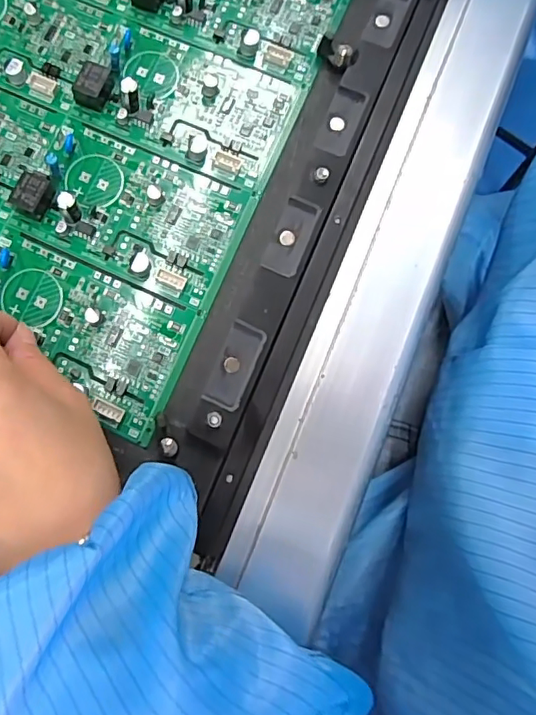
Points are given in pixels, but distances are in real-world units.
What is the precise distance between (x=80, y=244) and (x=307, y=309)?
0.121 meters

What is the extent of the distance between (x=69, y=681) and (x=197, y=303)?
0.164 metres

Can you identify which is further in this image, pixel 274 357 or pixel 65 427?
pixel 274 357

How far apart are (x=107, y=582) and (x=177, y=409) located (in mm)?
99

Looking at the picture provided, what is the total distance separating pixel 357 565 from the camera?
0.377 meters

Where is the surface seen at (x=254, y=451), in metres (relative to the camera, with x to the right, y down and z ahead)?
(-0.010, 0.041, 0.262)

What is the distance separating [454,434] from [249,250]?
0.417 feet

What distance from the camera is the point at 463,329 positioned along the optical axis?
1.024ft

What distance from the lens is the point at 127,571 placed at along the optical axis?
0.181 meters

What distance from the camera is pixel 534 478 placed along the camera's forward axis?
24.1 centimetres

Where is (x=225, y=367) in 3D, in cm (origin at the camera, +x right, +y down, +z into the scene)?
(-2.4, 0.3, 26.6)

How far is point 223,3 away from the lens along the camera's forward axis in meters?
0.284

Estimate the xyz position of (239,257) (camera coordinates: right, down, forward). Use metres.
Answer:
(-0.017, -0.054, 0.275)

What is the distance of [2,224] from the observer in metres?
0.253

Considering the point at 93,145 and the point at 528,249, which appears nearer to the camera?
the point at 93,145

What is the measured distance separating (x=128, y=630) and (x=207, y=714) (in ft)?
0.099

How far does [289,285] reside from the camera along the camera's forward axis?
10.59 inches

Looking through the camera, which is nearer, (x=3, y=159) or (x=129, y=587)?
(x=129, y=587)

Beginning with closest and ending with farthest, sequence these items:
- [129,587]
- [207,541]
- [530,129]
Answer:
[129,587]
[207,541]
[530,129]

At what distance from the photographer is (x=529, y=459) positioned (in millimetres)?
245

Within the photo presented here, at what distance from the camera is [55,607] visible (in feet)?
0.497

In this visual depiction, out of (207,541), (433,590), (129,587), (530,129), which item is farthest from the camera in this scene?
(530,129)

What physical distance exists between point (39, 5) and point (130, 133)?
100mm
